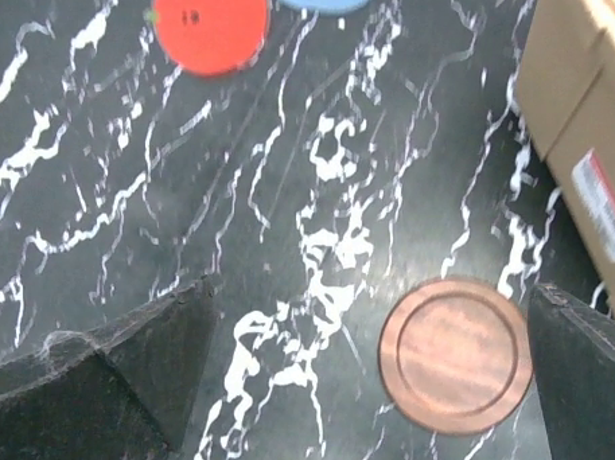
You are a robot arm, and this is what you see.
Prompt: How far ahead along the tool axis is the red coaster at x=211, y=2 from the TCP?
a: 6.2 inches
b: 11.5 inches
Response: b

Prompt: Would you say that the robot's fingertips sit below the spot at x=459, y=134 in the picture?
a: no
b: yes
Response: b

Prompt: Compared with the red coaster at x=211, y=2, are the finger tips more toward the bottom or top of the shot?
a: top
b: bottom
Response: b

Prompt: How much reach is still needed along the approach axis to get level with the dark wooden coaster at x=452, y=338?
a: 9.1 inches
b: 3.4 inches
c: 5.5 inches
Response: b

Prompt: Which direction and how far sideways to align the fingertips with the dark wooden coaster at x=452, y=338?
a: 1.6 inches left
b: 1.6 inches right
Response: b

